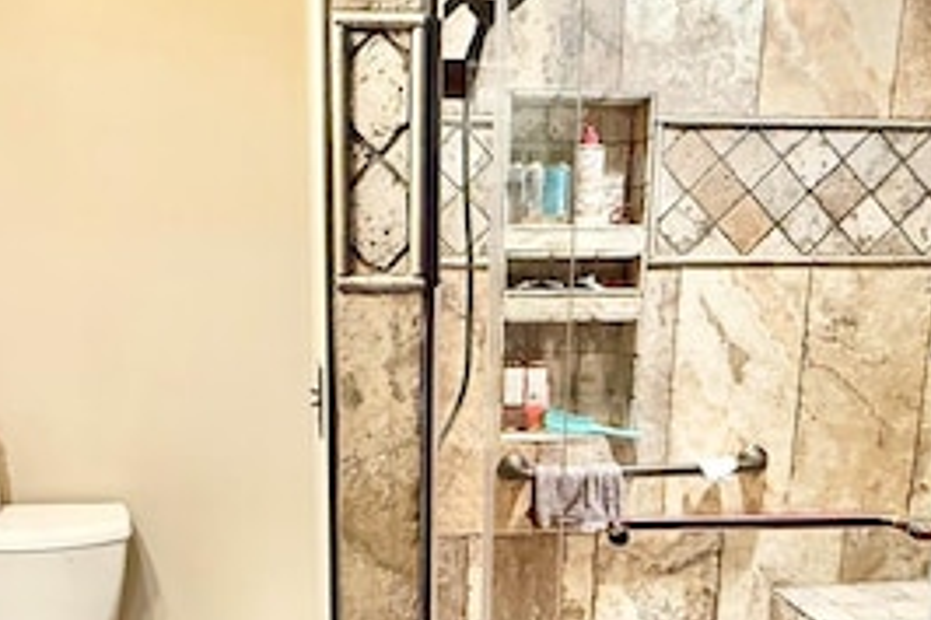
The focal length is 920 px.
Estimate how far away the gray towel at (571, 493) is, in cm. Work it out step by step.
Endpoints: (530, 497), (624, 497)
Physical size ≈ 16.8 cm
Size in pixels = 624 − 530 = 94 px
Depth = focal length × physical size ÷ size in pixels = 920 × 16.8 ÷ 94 = 164.4 cm
